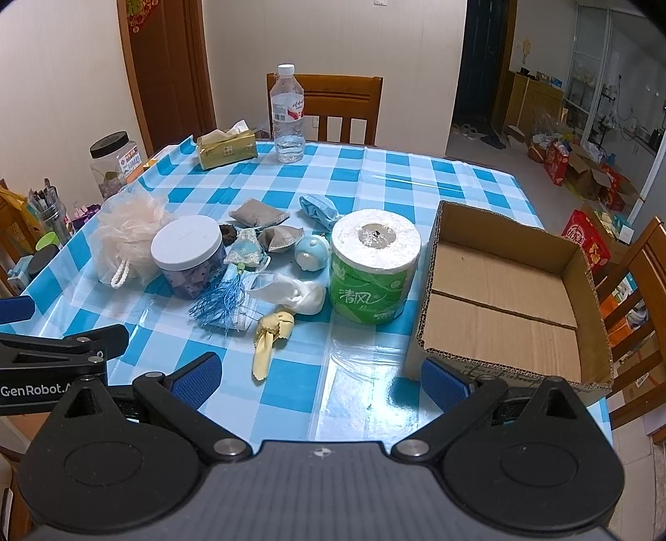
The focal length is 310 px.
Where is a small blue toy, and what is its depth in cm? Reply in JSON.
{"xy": [313, 249], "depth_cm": 38.9}
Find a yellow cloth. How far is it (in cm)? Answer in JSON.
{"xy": [274, 326], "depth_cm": 33.3}
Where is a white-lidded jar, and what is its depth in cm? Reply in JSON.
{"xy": [188, 249], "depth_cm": 35.1}
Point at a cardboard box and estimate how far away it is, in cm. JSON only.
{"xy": [510, 307], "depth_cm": 35.6}
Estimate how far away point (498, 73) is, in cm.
262.5
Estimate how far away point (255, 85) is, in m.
1.838
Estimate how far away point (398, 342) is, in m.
0.345
